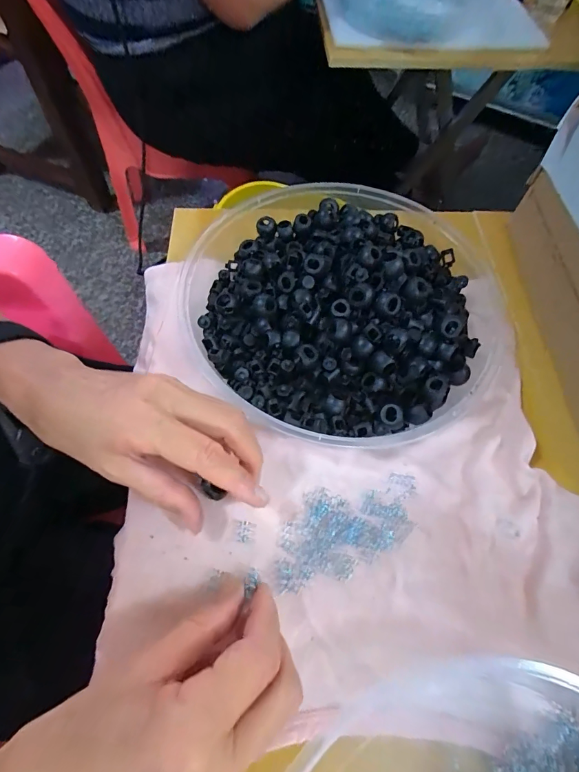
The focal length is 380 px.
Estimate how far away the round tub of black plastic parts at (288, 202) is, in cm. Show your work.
Endpoints: (179, 314), (494, 314)
Physical span ~ 24.0 cm
Span in the image = 494 - 179 = 315 px
Distance = focal length * physical span / span in the image = 380 * 24.0 / 315 = 29.0 cm
